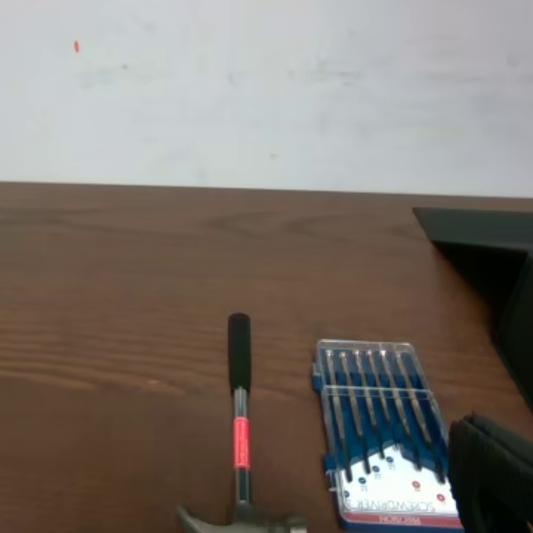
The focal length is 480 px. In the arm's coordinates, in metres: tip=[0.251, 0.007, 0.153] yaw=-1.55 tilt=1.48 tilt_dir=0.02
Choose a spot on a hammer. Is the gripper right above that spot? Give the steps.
Hammer: at (245, 510)
Spot straight below the gripper: below the image
Error right in the image ~ 0.016 m
Error up in the image ~ 0.078 m
Image right, in the arm's axes = (cos(yaw), sin(yaw)) = (cos(-1.55), sin(-1.55)) = (0.021, -1.000)
Image up, in the arm's axes = (-sin(yaw), cos(yaw)) = (1.000, 0.021)
Move = error right * image right + error up * image up = 0.016 * (0.021, -1.000) + 0.078 * (1.000, 0.021) = (0.078, -0.014) m
Goal = tip + move = (0.251, 0.007) + (0.078, -0.014) = (0.329, -0.007) m
Distance to move = sqrt(0.078**2 + (-0.014)**2) = 0.079 m
Lined up (within 0.02 m)? 0.079 >= 0.02, so no
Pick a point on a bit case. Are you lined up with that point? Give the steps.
Bit case: at (385, 430)
Spot straight below the gripper: below the image
Error right in the image ~ 0.103 m
Error up in the image ~ 0.131 m
Image right, in the arm's axes = (cos(yaw), sin(yaw)) = (cos(-1.55), sin(-1.55)) = (0.021, -1.000)
Image up, in the arm's axes = (-sin(yaw), cos(yaw)) = (1.000, 0.021)
Move = error right * image right + error up * image up = 0.103 * (0.021, -1.000) + 0.131 * (1.000, 0.021) = (0.133, -0.100) m
Goal = tip + move = (0.251, 0.007) + (0.133, -0.100) = (0.384, -0.093) m
Distance to move = sqrt(0.133**2 + (-0.100)**2) = 0.166 m
Lined up (within 0.02 m)? 0.166 >= 0.02, so no
